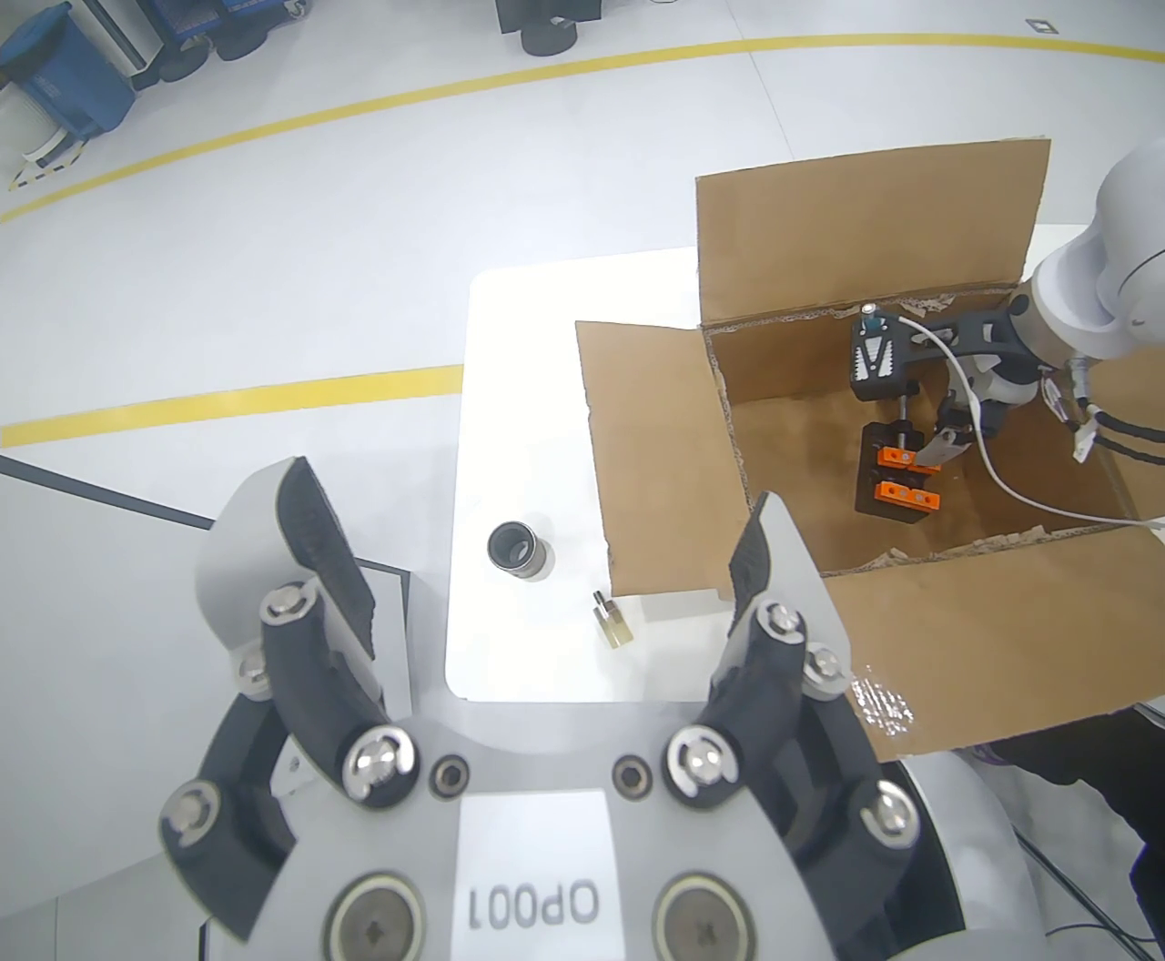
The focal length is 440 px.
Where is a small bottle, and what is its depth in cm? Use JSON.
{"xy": [608, 615], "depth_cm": 46.9}
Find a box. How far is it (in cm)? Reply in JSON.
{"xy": [993, 619], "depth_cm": 28.0}
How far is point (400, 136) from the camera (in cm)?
175.7
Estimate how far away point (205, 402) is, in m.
1.39
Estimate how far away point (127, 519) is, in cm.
43.0
